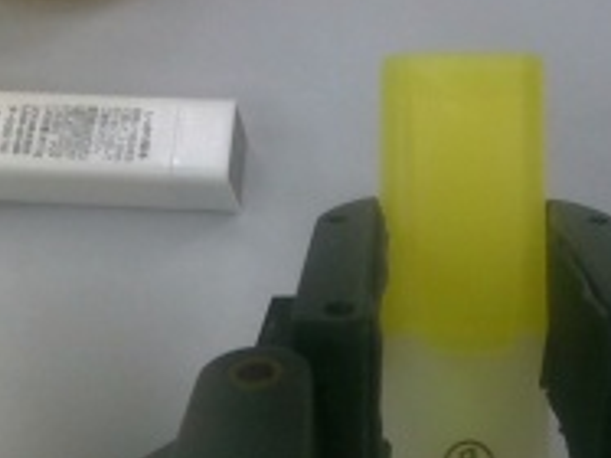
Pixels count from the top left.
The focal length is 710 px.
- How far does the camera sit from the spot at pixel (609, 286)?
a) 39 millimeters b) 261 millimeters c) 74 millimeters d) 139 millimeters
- c
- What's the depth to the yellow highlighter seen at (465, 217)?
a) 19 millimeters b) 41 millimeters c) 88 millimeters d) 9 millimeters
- c
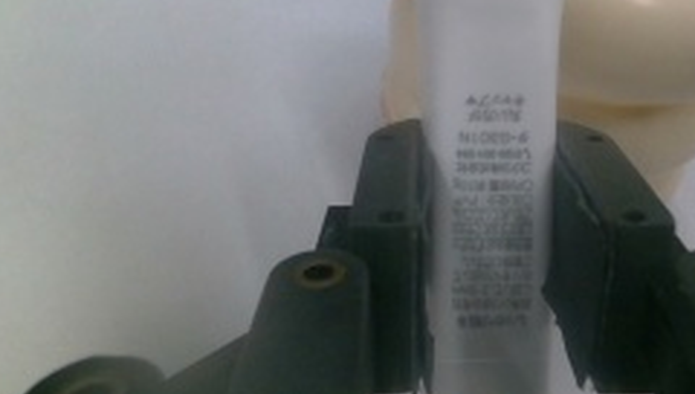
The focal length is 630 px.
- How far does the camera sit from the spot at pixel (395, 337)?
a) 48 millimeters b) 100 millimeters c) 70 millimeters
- c
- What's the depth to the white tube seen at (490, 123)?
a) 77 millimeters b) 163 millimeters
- a
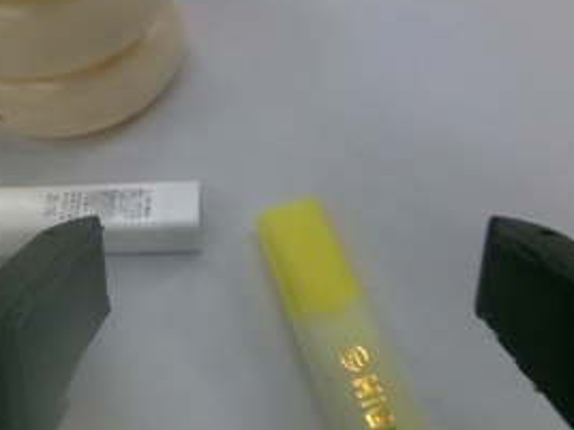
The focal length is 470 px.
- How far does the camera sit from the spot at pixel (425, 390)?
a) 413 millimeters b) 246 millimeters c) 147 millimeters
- c
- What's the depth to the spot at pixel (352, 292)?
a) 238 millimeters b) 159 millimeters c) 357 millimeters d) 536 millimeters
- b
